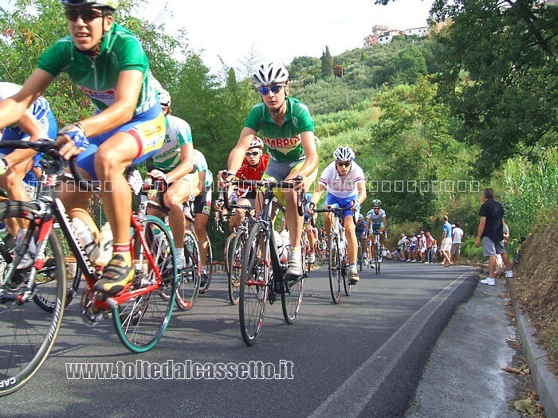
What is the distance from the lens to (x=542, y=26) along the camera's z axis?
1956 centimetres

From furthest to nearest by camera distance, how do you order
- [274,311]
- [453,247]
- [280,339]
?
[453,247] → [274,311] → [280,339]

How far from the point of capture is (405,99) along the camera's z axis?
57562 millimetres

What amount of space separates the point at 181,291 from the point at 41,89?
9.90 feet

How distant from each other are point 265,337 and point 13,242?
2.63m

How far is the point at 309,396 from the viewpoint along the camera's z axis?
11.3ft

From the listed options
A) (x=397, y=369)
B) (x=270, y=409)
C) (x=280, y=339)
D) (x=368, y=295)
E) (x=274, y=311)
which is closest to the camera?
(x=270, y=409)

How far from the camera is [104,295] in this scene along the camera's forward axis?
3.55 metres

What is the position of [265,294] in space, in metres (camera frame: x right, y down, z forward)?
(-0.12, 0.79, 5.28)

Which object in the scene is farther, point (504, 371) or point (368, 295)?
point (368, 295)

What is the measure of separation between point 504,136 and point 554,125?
1.53 meters

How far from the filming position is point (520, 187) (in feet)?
68.1

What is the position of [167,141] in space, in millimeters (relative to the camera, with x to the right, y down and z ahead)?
(-1268, -773, 6555)

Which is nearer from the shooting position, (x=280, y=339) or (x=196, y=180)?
(x=280, y=339)

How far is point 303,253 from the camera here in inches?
253

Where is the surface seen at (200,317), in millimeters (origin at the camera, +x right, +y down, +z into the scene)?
(-815, 1126, 5969)

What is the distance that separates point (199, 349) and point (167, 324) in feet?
1.26

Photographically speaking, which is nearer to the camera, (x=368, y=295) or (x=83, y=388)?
(x=83, y=388)

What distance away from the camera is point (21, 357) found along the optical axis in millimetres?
3152

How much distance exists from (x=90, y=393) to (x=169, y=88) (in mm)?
16474

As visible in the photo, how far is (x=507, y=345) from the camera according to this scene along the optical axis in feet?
18.8

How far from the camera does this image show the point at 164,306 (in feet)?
15.5

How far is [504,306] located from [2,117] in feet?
25.1
